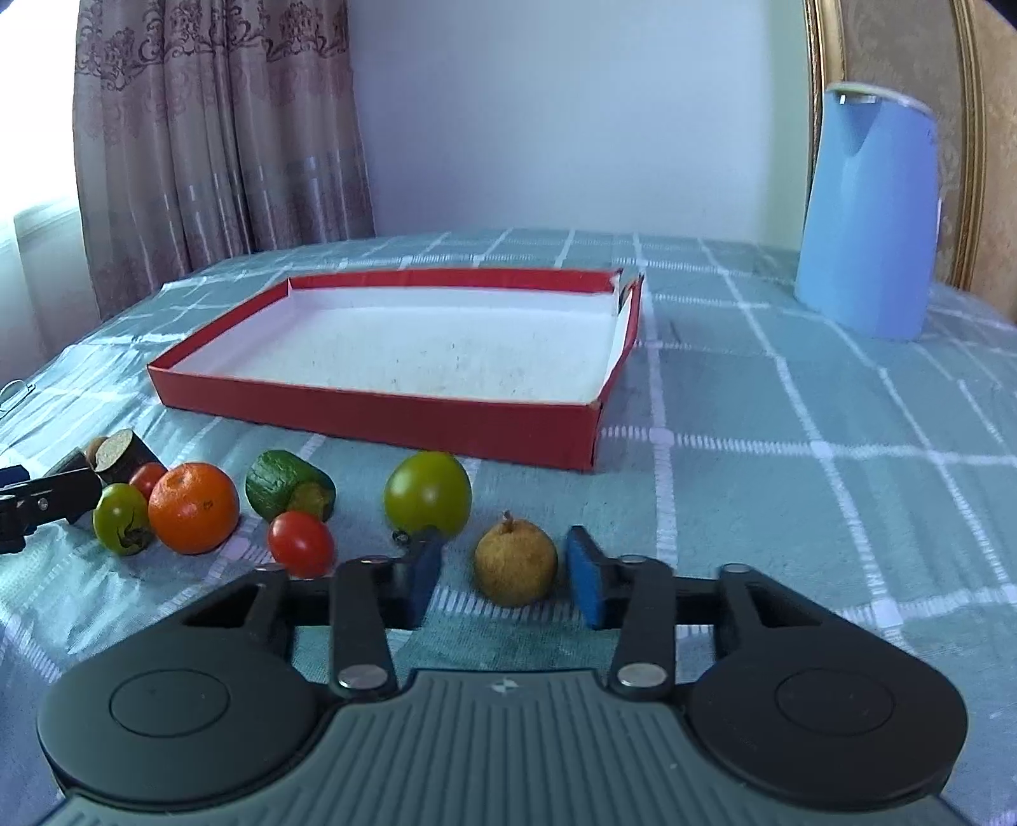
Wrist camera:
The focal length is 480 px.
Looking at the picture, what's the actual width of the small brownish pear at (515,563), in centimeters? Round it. 3 cm
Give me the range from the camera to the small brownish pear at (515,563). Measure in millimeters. 146 mm
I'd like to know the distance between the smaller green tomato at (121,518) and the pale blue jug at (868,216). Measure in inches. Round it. 22 in
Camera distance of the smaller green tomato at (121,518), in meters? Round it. 0.16 m
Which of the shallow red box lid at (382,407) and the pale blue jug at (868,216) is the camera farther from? the pale blue jug
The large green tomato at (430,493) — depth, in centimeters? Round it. 17 cm
